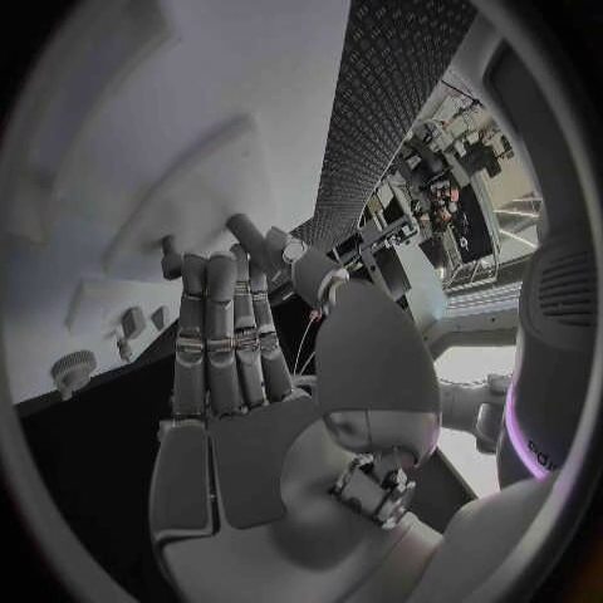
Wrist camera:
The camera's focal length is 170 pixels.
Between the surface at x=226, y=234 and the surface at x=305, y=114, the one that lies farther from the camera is the surface at x=226, y=234.
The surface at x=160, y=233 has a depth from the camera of 8 cm.
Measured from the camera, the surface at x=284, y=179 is 12 cm away.
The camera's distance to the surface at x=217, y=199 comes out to 9 cm.
